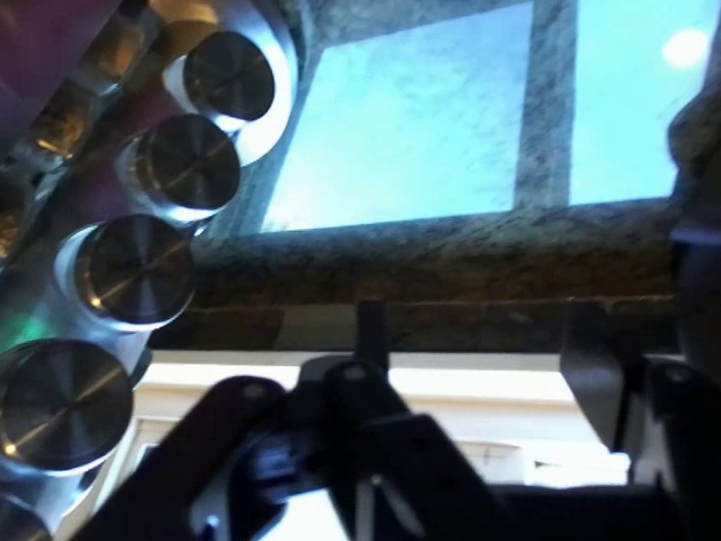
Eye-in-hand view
### distance from camera to the spot at (394, 453)?
The depth is 0.094 m.

### distance from camera to the spot at (79, 53)?
The depth is 0.288 m.

### distance from camera to the spot at (534, 154)?
The depth is 0.416 m.

### distance from camera to the spot at (362, 14)?
The depth is 0.356 m.

### distance from camera to the spot at (27, 224)?
The depth is 0.278 m.

### distance from camera to the spot at (678, 43)?
The depth is 0.332 m.

### How far is the spot at (361, 175) located from the spot at (79, 53)?
Best guess: 0.224 m.

